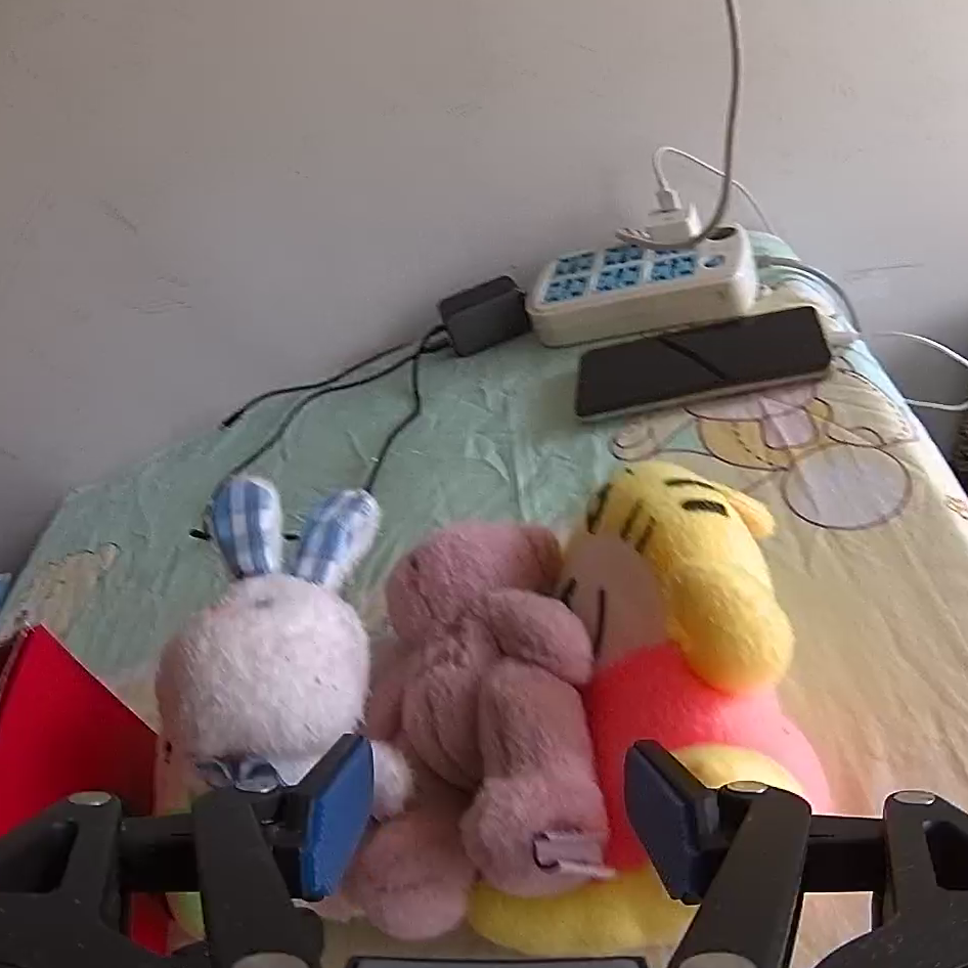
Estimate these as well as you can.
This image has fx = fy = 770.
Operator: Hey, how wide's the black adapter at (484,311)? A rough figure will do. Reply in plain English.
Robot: The black adapter at (484,311) measures 67 millimetres across.
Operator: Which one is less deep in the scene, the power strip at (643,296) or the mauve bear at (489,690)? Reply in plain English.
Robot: The power strip at (643,296) and the mauve bear at (489,690) differ in depth, and the closer of them is the mauve bear.
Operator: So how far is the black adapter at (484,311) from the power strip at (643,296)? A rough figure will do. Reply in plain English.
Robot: Straight-line distance, the black adapter at (484,311) to the power strip at (643,296): 133 millimetres.
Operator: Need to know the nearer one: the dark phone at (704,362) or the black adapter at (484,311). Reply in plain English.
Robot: Of the dark phone at (704,362) and the black adapter at (484,311), nearest the camera position is the dark phone.
